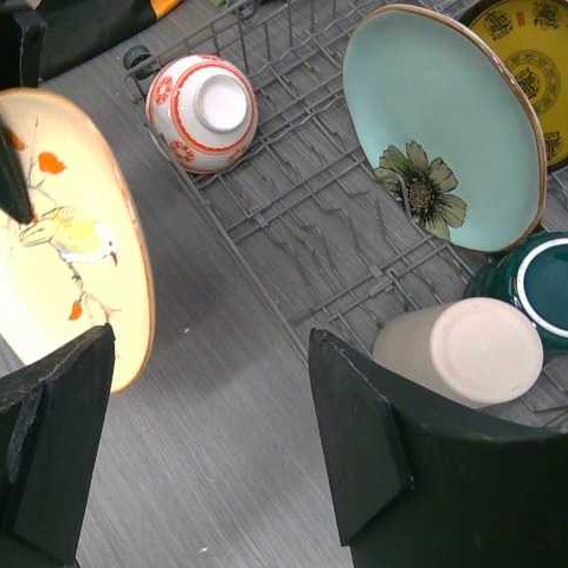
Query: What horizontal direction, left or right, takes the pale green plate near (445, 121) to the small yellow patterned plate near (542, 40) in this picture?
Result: right
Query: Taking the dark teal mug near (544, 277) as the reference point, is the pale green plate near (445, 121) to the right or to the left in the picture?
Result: left
